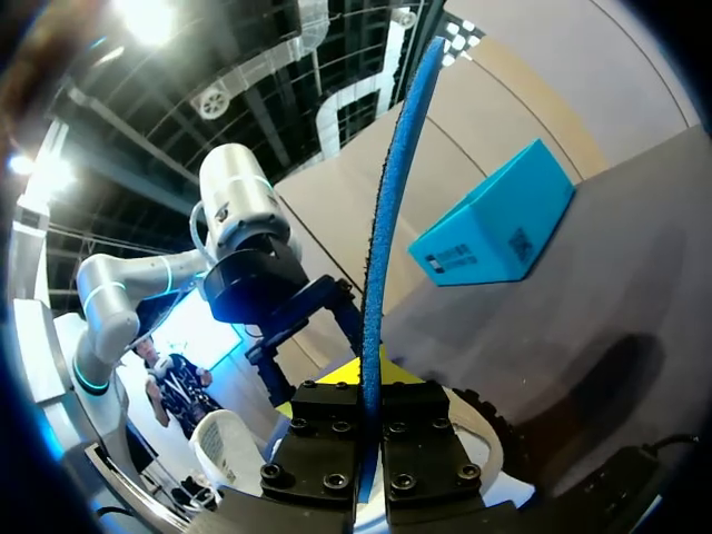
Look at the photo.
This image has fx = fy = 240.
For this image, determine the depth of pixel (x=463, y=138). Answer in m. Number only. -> 1.627
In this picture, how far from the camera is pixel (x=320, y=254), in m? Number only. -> 1.615
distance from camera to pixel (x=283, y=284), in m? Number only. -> 0.184
